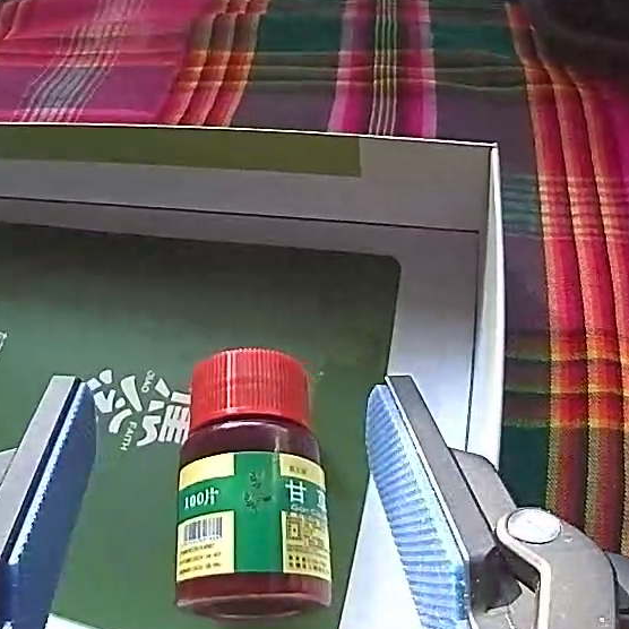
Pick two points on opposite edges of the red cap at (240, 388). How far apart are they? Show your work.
True size ≈ 2.6 cm
Opposite edges: (190, 390), (308, 386)
Size in the image = sqrt((308 - 190)^2 + (390 - 386)^2) = 118 px
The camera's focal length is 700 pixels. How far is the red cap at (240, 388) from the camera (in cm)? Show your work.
Distance = focal length * true size / size in the image = 700 * 2.6 / 118 = 15.4 cm
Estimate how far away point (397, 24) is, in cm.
29.6
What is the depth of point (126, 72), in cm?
29.9
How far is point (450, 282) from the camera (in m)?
0.192
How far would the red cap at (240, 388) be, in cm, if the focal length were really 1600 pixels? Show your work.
Distance = focal length * true size / size in the image = 1600 * 2.6 / 118 = 35.3 cm
